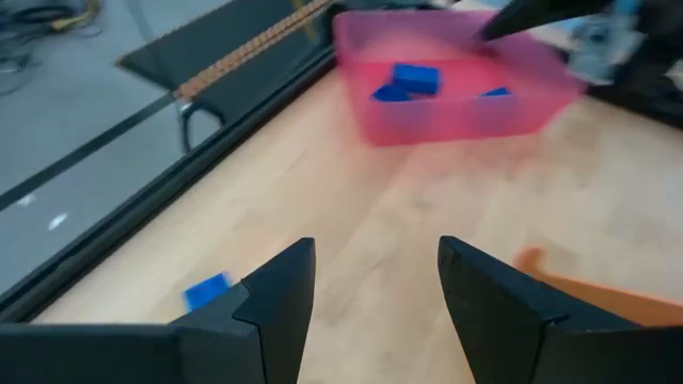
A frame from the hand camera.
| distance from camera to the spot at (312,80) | 440 millimetres |
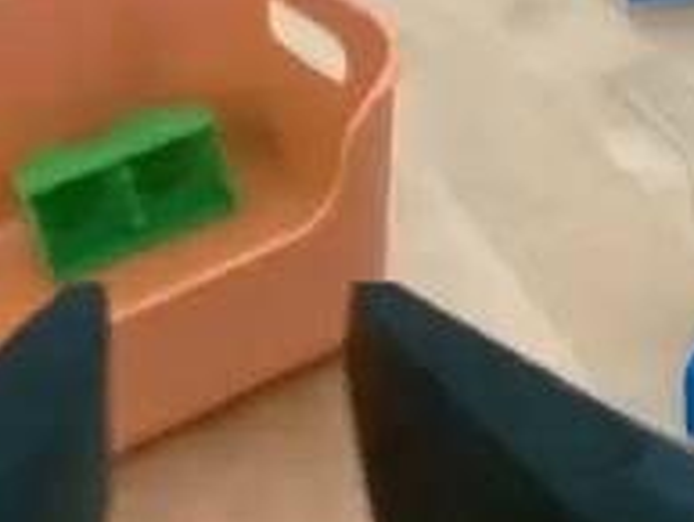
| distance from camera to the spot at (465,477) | 83 millimetres |
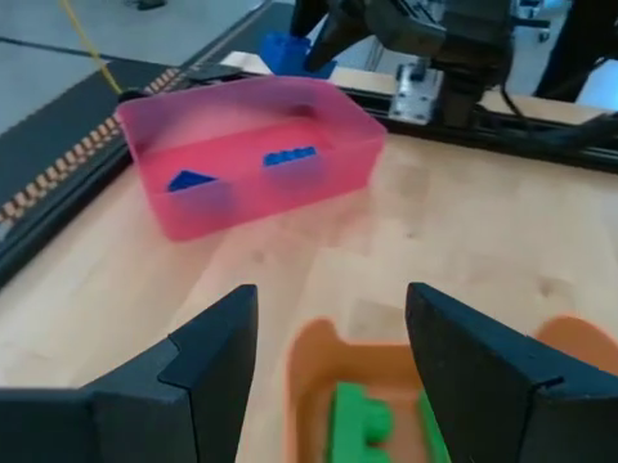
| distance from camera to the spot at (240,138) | 538 millimetres |
